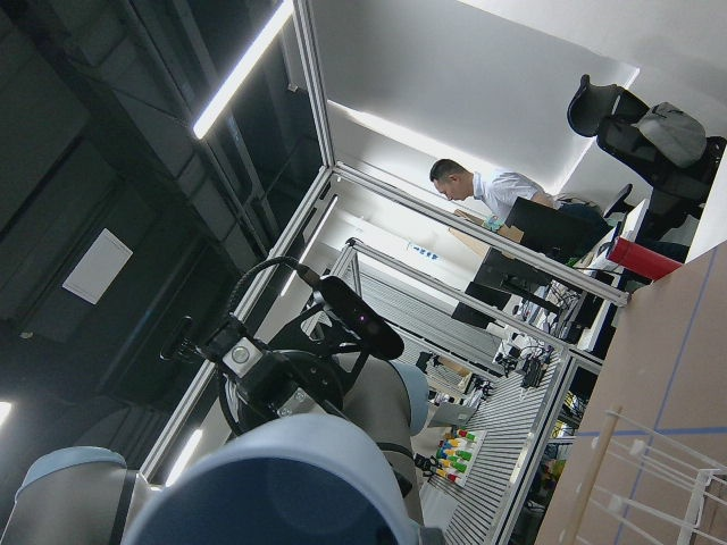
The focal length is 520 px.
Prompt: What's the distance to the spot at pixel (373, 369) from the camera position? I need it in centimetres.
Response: The depth is 51.8 centimetres.

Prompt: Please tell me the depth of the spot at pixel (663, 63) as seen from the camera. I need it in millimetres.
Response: I'd estimate 2774 millimetres.

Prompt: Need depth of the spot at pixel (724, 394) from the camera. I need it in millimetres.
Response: 785 millimetres, roughly.

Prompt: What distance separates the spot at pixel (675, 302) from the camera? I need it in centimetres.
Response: Close to 111.5 centimetres.

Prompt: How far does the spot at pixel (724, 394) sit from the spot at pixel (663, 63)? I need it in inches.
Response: Around 102.1 inches, point to point.

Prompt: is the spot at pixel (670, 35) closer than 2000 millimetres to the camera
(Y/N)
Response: N

